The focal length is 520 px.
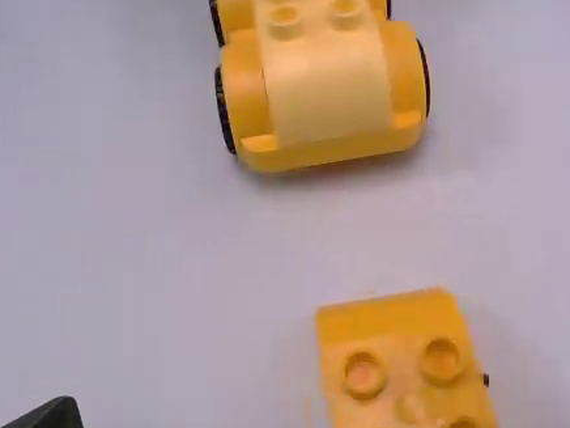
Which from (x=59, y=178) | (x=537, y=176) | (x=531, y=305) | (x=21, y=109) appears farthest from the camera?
(x=21, y=109)

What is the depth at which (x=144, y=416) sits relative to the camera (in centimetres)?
12.3

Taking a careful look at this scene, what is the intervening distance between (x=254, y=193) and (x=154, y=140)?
0.137ft

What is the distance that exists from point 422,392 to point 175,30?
0.555ft

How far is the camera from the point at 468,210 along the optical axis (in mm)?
144

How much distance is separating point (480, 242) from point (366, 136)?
0.04 m

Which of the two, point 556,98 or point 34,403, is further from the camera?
point 556,98

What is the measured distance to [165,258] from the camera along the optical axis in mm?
148

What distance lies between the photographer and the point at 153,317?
0.14 meters

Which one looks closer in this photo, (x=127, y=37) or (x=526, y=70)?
(x=526, y=70)

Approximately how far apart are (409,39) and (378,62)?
1.7cm

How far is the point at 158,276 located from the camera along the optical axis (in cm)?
14.5

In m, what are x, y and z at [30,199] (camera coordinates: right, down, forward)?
(-0.078, -0.004, 0.167)

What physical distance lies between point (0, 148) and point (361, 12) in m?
0.13

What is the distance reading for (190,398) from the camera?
124mm

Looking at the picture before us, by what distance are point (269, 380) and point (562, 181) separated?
0.335ft

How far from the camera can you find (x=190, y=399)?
12.4cm

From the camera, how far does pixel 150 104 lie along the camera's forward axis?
0.608 ft

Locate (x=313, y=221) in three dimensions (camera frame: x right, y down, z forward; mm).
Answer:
(8, 2, 148)

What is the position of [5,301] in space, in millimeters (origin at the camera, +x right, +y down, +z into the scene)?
(-76, 24, 146)

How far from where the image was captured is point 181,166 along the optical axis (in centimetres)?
16.7

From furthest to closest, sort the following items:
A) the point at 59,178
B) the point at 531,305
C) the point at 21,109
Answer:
the point at 21,109 > the point at 59,178 > the point at 531,305
